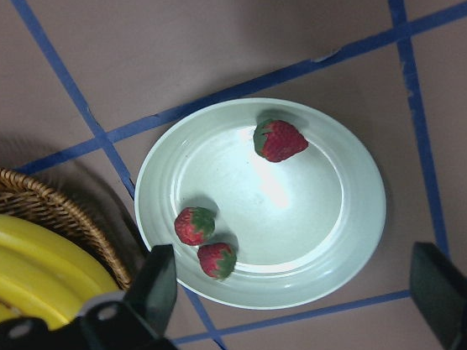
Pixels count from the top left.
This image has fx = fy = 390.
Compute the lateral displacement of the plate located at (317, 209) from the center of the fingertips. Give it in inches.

right 1

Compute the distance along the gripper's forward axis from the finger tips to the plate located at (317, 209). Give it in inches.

6

